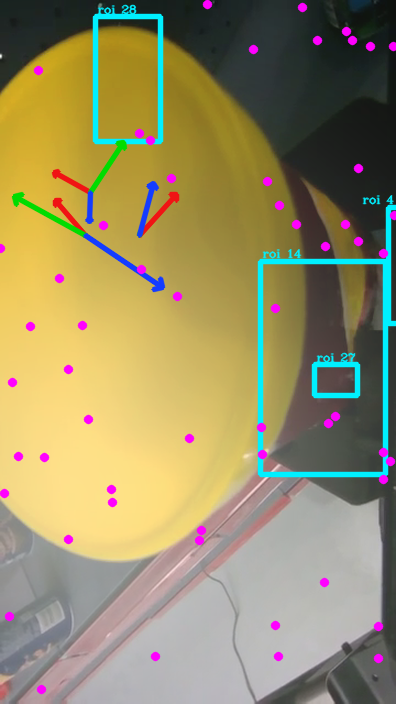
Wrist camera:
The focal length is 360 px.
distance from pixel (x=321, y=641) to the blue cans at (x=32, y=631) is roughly 1.10 meters
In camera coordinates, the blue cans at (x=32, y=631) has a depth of 0.45 meters.
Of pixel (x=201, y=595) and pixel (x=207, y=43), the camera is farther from pixel (x=201, y=595).
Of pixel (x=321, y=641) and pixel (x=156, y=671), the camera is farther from pixel (x=156, y=671).
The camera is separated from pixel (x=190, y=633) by 1.40 meters.
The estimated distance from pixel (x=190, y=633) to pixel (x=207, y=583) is 0.23 meters.
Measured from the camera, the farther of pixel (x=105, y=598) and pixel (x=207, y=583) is pixel (x=207, y=583).
